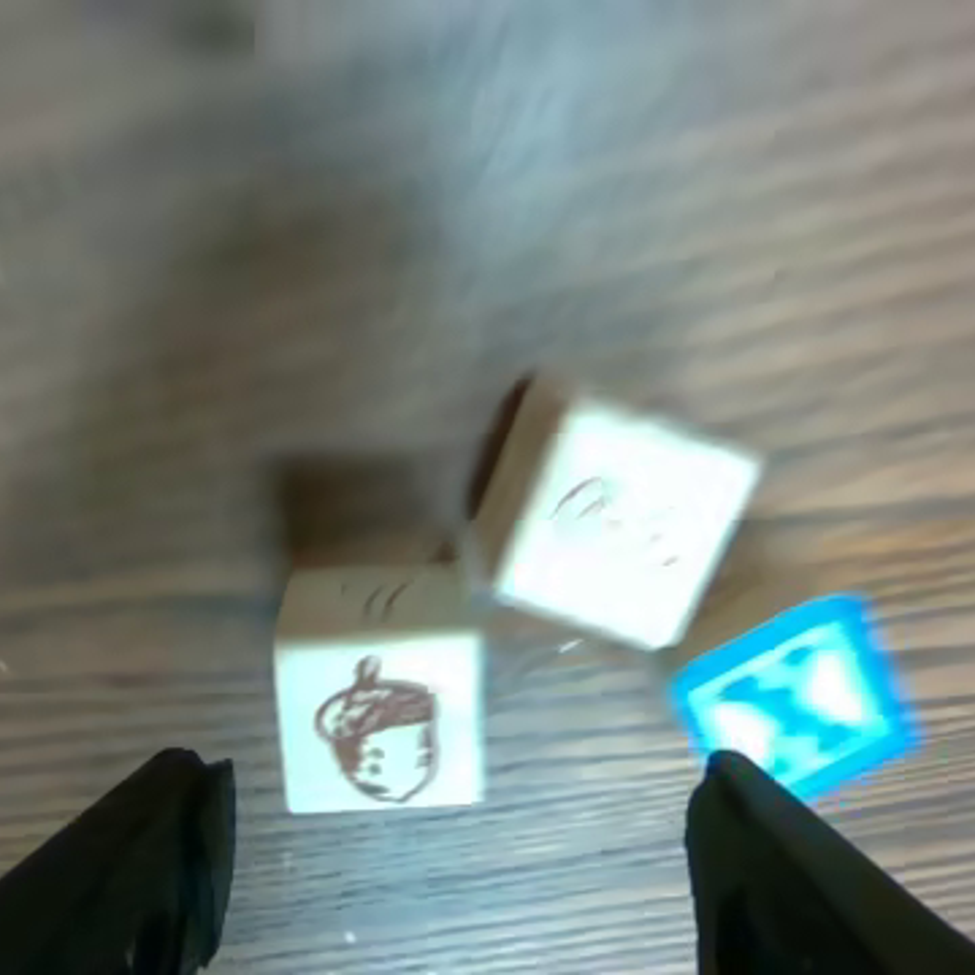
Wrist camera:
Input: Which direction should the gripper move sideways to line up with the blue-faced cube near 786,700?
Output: right
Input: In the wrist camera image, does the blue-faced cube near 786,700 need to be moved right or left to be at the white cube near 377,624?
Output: left
